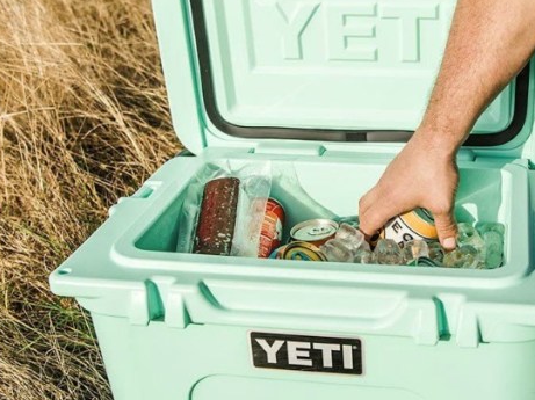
Between the yeti logo badge and the open cooler lid, the greater distance from the camera belongs to the open cooler lid.
Measured end to end, the yeti logo badge is approximately 11 cm.
Straight-line distance, the yeti logo badge at pixel x=308, y=353 to the beverage can at pixel x=217, y=217: 28 cm.
